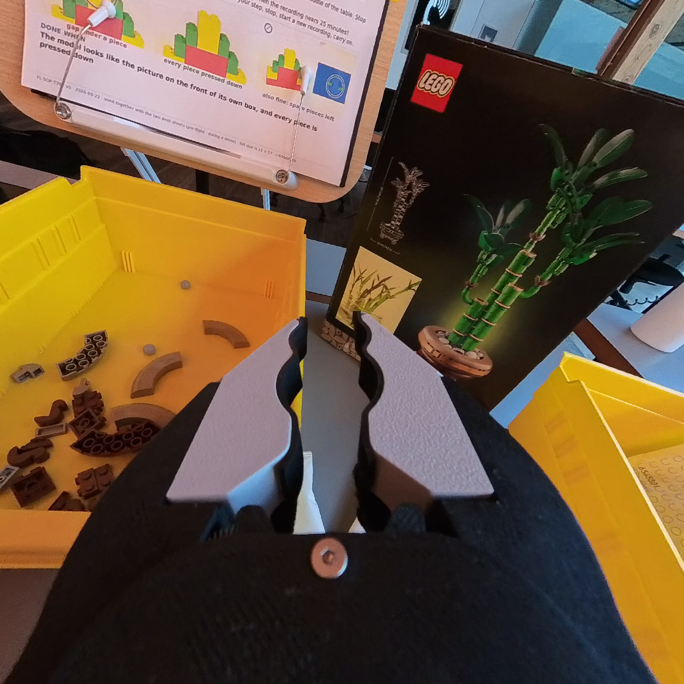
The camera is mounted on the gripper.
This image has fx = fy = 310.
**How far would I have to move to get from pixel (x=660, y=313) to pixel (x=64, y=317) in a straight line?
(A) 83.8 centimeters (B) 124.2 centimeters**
A

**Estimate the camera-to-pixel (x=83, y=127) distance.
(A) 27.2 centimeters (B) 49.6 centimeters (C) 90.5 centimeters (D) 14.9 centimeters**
A

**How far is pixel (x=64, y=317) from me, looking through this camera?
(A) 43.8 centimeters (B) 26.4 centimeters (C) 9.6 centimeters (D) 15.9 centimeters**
B

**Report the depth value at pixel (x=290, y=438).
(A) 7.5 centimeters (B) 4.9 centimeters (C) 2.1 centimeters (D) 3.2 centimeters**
A

